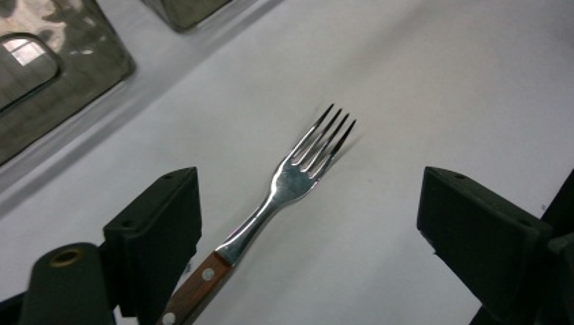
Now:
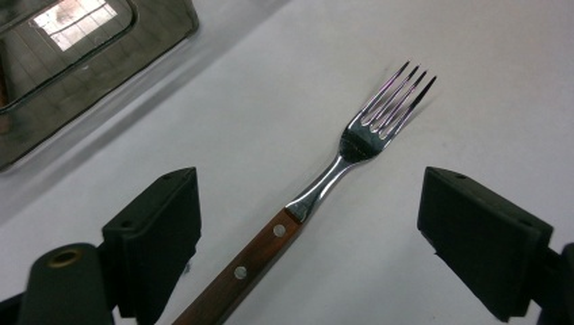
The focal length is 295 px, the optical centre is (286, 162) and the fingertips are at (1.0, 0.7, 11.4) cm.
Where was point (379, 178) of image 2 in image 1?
[308, 216]
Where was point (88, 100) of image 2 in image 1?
[16, 147]
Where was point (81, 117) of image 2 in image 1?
[8, 164]
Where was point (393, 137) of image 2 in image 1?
[321, 176]
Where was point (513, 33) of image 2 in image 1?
[431, 73]
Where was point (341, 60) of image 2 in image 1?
[273, 101]
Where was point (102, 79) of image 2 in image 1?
[29, 126]
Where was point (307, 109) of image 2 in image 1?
[241, 150]
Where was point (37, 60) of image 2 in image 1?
out of view
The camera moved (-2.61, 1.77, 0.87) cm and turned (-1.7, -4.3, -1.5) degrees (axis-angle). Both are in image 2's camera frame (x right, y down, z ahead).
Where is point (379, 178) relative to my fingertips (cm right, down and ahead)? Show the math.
Match in image 1: (308, 216)
Lens distortion: small
With the camera's turn undone = (308, 216) rotated by (1.7, 4.3, 1.5) degrees = (329, 208)
Shift in x = 329 - 379 = -50 px
Pixels from centre = 329 - 286 = 43 px
Depth = (focal length * move right - pixels from centre * move ahead) / shift = (295 * (-2.61) - 43 * 0.87) / (-50) = (-769.95 - 37.41) / (-50) = -807.36 / (-50) = 16.1 cm
Right of the camera = (x - centre x) * depth / focal length = (379 - 286) * 16.1 / 295 = 5.1 cm
Down from the camera = (y - centre y) * depth / focal length = (178 - 162) * 16.1 / 295 = 0.9 cm
Offset = (right, down, depth) - fingertips = (5.1, 0.9, 16.1) - (1.0, 0.7, 11.4) = (4.1, 0.2, 4.7) cm
Between the fingers? no
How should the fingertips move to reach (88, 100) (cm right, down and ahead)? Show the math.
Match in image 1: (16, 147)
Lens distortion: small
With the camera's turn undone = (16, 147) rotated by (1.7, 4.3, 1.5) degrees = (54, 133)
Shift in x = 54 - 88 = -34 px
Pixels from centre = 54 - 286 = -232 px
Depth = (focal length * move right - pixels from centre * move ahead) / shift = (295 * (-2.61) - (-232) * 0.87) / (-34) = (-769.95 - (-201.84)) / (-34) = -568.11 / (-34) = 16.7 cm
Right of the camera ≈ -11.4 cm
Down from the camera ≈ -3.6 cm
Offset = (right, down, depth) - fingertips = (-11.4, -3.6, 16.7) - (1.0, 0.7, 11.4) = (-12.4, -4.3, 5.3) cm
Between the fingers? no
